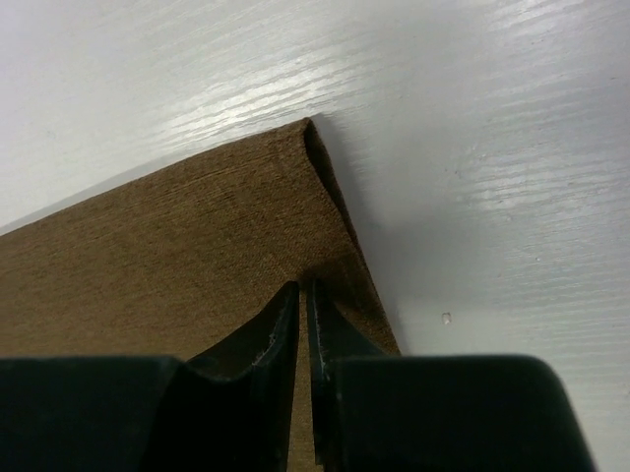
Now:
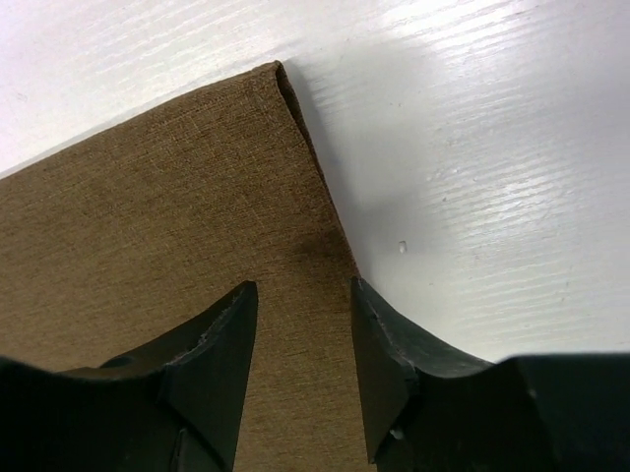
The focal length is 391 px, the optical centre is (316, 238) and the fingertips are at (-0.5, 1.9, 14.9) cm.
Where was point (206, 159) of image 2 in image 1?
[230, 220]
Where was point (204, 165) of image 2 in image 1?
[228, 226]
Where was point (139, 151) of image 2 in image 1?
[160, 210]
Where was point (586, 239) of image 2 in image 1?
out of view
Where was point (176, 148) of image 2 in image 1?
[198, 209]
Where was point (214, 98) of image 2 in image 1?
[236, 163]
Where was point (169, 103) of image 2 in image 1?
[190, 162]
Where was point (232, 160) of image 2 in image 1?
[258, 222]
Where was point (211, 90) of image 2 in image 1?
[233, 153]
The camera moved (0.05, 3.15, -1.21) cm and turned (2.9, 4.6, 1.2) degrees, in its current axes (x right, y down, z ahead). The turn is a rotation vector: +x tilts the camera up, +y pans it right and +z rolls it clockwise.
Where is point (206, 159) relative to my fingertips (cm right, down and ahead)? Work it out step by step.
Same point in image 1: (230, 220)
Lens distortion: small
Without the rotation = (230, 220) rotated by (-2.9, -4.6, -1.2) degrees = (196, 242)
Parallax in y = 242 - 159 = 83 px
Pixels from centre = 242 - 238 = 4 px
Depth = (focal length × move down - pixels from centre × move ahead) / parallax = (391 × 3.15 - 4 × (-1.21)) / 83 = (1231.65 - (-4.84)) / 83 = 1236.49 / 83 = 14.9 cm
Right of the camera = (x - centre x) × depth / focal length = (206 - 316) × 14.9 / 391 = -4.2 cm
Down from the camera = (y - centre y) × depth / focal length = (159 - 238) × 14.9 / 391 = -3.0 cm
Offset = (right, down, depth) - fingertips = (-4.2, -3.0, 14.9) - (-0.5, 1.9, 14.9) = (-3.7, -4.9, 0.0) cm
Between the fingers? no
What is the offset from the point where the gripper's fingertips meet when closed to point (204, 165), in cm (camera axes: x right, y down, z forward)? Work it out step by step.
Same point in image 1: (228, 226)
Lens distortion: small
Without the rotation = (228, 226) rotated by (-2.9, -4.6, -1.2) degrees = (194, 248)
Parallax in y = 248 - 165 = 83 px
Pixels from centre = 248 - 238 = 10 px
Depth = (focal length × move down - pixels from centre × move ahead) / parallax = (391 × 3.15 - 10 × (-1.21)) / 83 = (1231.65 - (-12.1)) / 83 = 1243.75 / 83 = 15.0 cm
Right of the camera = (x - centre x) × depth / focal length = (204 - 316) × 15.0 / 391 = -4.3 cm
Down from the camera = (y - centre y) × depth / focal length = (165 - 238) × 15.0 / 391 = -2.8 cm
Offset = (right, down, depth) - fingertips = (-4.3, -2.8, 15.0) - (-0.5, 1.9, 14.9) = (-3.8, -4.7, 0.1) cm
Between the fingers? no
